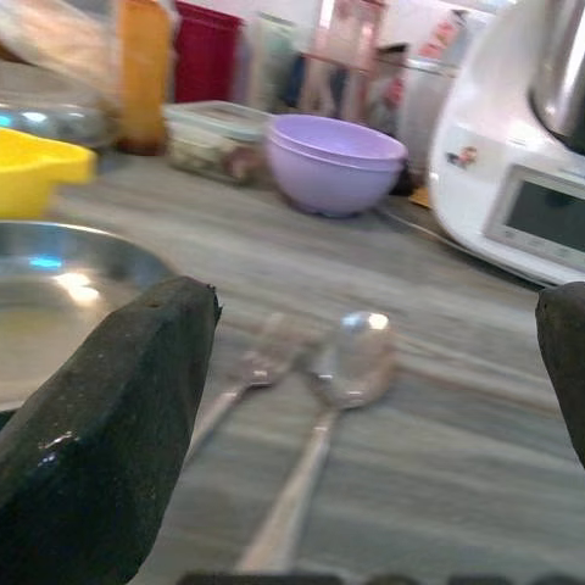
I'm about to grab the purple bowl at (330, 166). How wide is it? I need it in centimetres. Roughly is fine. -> 13 centimetres
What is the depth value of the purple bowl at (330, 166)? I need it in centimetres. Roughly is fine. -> 45 centimetres
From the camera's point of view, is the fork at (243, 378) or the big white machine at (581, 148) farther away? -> the big white machine
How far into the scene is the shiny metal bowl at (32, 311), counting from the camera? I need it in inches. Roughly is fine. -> 9 inches
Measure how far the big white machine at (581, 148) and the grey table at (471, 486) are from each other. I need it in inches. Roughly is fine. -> 15 inches
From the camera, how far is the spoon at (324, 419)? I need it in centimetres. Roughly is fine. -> 23 centimetres
